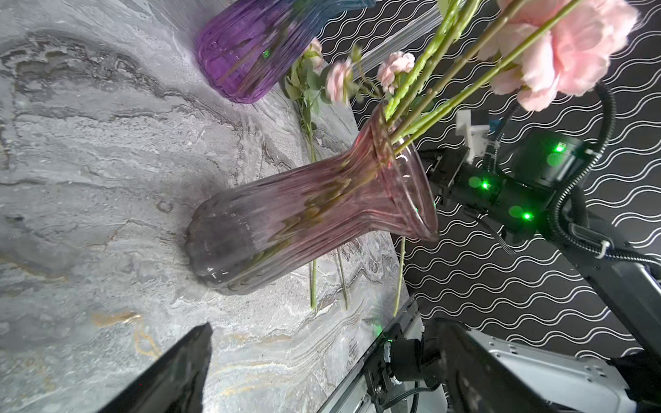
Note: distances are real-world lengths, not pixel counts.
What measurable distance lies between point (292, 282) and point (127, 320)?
0.612 ft

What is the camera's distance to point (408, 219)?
5.87 inches

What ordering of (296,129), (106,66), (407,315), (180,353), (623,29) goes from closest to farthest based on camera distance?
(180,353) < (623,29) < (106,66) < (296,129) < (407,315)

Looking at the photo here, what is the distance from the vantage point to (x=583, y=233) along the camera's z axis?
0.303 m

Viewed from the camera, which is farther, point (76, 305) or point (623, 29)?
point (76, 305)

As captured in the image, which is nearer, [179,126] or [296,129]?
[179,126]

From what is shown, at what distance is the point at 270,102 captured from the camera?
0.436 m

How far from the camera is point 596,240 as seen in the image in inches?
11.71

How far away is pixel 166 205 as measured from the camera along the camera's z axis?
9.30 inches

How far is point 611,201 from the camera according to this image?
0.540 m

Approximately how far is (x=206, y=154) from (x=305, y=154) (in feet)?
0.702

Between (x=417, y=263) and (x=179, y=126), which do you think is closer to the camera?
(x=179, y=126)

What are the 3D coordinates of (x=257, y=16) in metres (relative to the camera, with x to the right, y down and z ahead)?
(-0.087, -0.213, 0.291)

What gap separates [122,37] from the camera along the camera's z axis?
24.7 centimetres

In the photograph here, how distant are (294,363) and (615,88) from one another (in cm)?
81.2

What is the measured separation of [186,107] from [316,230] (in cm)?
22.3

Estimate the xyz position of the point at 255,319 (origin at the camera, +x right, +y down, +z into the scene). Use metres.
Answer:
(-0.082, 0.116, 0.282)

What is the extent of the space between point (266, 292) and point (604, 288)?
40.4cm

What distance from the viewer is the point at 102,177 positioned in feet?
0.660

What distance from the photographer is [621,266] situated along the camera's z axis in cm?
29.3

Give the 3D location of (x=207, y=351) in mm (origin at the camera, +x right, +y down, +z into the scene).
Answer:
(-45, 50, 95)

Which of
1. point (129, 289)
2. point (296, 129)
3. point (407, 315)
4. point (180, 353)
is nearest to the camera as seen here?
point (180, 353)

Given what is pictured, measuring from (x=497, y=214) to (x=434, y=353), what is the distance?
23.8 centimetres
